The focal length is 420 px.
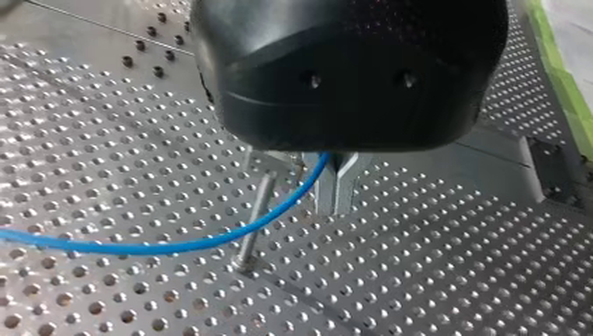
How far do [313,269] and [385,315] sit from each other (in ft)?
0.208

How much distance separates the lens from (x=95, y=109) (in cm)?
36.9

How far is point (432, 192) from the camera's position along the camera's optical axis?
0.419 meters

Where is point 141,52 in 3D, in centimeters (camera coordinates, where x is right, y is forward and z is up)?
(-16.2, 43.3, 13.1)

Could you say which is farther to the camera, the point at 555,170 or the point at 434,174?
the point at 555,170

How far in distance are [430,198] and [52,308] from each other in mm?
322

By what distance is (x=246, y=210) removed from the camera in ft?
1.131

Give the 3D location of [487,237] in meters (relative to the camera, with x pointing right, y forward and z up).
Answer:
(0.174, 0.400, -0.053)

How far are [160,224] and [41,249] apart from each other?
0.077m

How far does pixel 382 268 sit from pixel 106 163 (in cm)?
23.7

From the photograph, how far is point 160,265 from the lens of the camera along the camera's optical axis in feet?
0.972

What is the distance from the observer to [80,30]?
1.407 feet

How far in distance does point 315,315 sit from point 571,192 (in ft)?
1.142

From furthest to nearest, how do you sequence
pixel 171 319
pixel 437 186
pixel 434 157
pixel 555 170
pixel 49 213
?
pixel 555 170 > pixel 434 157 > pixel 437 186 > pixel 49 213 > pixel 171 319

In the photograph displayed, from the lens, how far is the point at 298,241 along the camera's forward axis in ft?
1.110

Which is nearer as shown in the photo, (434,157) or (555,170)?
(434,157)

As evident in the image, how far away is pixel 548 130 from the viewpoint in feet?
1.814

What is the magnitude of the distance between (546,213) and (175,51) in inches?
16.74

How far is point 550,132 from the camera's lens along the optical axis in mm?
553

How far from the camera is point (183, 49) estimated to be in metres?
0.455

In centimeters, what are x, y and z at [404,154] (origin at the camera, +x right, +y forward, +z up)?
(10.8, 44.4, 2.8)

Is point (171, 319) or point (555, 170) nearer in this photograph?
point (171, 319)

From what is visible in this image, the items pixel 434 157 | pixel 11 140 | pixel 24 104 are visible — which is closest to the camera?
pixel 11 140
